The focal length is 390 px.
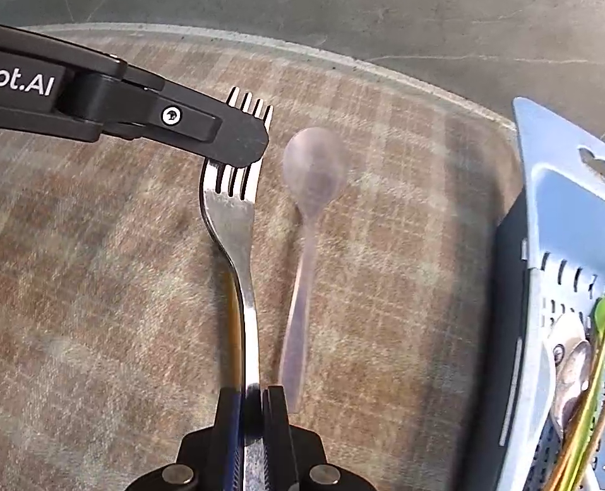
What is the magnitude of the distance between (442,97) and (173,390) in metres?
0.334

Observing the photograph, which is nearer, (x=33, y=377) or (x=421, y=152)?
(x=33, y=377)

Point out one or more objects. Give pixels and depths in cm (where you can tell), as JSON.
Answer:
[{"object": "shiny steel fork", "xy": [240, 263]}, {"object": "plaid mat", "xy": [47, 301], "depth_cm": 16.4}, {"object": "clear plastic spoon", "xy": [309, 212]}]

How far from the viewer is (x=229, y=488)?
0.070 m

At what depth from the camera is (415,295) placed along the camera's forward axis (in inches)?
7.49

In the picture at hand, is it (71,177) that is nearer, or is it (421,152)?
(71,177)

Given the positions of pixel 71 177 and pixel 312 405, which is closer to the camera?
pixel 312 405

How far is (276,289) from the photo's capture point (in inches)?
7.22

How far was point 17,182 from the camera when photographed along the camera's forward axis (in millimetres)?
192

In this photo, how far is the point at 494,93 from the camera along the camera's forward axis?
0.321 metres

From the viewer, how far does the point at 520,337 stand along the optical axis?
0.154 m

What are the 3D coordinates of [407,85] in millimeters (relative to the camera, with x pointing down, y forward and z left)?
(-151, 337, -100)

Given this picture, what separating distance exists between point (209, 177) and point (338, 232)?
8.4cm

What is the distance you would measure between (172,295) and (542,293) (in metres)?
0.173

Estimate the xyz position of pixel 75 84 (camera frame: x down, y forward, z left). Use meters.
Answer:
(-0.031, 0.057, 0.039)

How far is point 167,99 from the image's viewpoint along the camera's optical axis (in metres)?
0.089

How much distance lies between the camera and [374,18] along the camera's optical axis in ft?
0.981

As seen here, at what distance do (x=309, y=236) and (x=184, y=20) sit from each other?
0.293 meters
